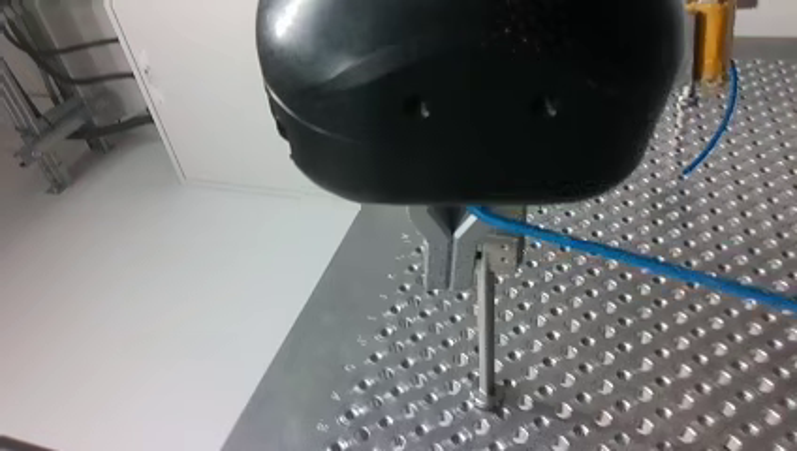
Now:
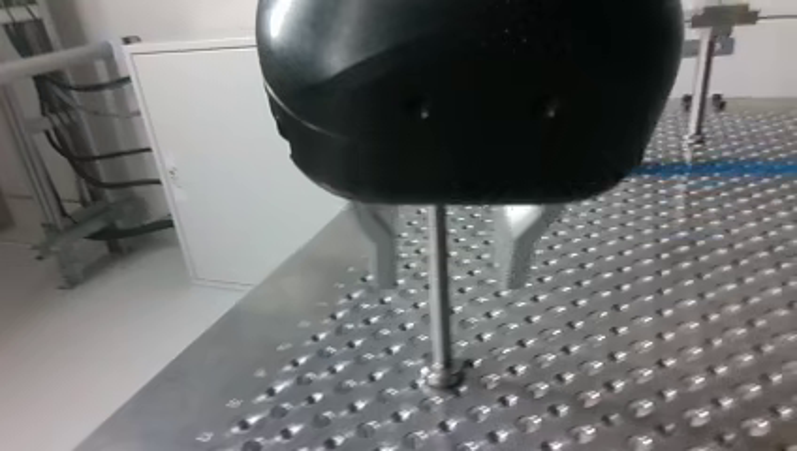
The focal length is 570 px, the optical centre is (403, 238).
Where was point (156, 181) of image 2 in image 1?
[128, 74]
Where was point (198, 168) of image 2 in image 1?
[175, 67]
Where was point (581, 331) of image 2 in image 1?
[595, 349]
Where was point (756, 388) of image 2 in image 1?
[731, 405]
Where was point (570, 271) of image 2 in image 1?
[582, 278]
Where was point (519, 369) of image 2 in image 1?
[548, 389]
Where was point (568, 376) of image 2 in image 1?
[587, 397]
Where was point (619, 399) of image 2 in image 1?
[627, 420]
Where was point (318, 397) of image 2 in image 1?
[390, 420]
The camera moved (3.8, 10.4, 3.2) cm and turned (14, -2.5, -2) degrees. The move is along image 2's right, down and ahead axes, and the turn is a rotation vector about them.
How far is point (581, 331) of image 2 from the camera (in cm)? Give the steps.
Match in image 1: (595, 349)
Lens distortion: small
With the camera's turn undone = (595, 349) rotated by (-14, 2.5, 2) degrees = (634, 515)
Disparity in y = 515 - 331 = 184 px
Pixels from centre = 515 - 238 = 277 px
Depth = (focal length * move down - pixels from centre * move ahead) / disparity = (570 * 10.4 - 277 * 3.2) / 184 = (5928 - 886.4) / 184 = 5041.6 / 184 = 27.4 cm
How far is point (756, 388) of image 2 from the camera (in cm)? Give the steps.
Match in image 1: (731, 405)
Lens distortion: small
With the camera's turn undone = (731, 405) rotated by (-14, 2.5, 2) degrees = (797, 593)
Disparity in y = 593 - 388 = 205 px
Pixels from centre = 593 - 238 = 355 px
Depth = (focal length * move down - pixels from centre * move ahead) / disparity = (570 * 10.4 - 355 * 3.2) / 205 = (5928 - 1136) / 205 = 4792 / 205 = 23.4 cm
